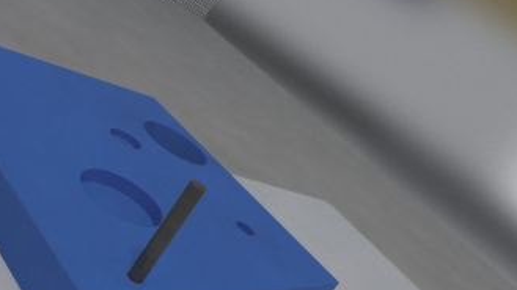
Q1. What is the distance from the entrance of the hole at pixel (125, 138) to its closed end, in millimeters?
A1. Approximately 4 millimetres

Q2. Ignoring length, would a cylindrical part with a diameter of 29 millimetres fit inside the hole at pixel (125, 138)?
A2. No

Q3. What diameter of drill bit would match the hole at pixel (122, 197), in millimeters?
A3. Approximately 38 millimetres

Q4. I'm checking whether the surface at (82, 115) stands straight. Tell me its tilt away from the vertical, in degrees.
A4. Approximately 90°

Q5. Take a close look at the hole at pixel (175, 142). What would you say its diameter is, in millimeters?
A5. Approximately 44 millimetres

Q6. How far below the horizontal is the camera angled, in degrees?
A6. Approximately 12°

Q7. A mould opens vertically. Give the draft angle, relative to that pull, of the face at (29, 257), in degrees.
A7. Approximately 0°

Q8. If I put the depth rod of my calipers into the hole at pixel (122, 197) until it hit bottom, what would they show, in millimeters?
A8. Approximately 7 millimetres

